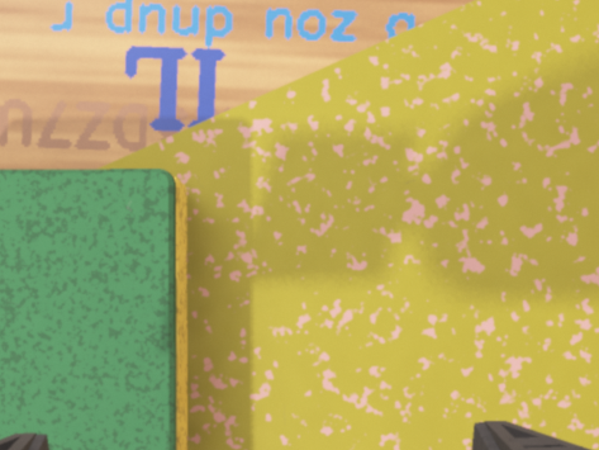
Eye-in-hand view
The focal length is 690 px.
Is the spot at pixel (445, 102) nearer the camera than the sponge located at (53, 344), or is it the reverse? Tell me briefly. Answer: The sponge located at (53, 344), it seems.
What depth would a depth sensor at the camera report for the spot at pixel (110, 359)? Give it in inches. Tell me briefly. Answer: 6.1 inches from the camera.
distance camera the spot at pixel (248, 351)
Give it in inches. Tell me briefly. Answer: 7.1 inches or so.
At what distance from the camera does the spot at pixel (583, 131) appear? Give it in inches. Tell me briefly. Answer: 7.3 inches.
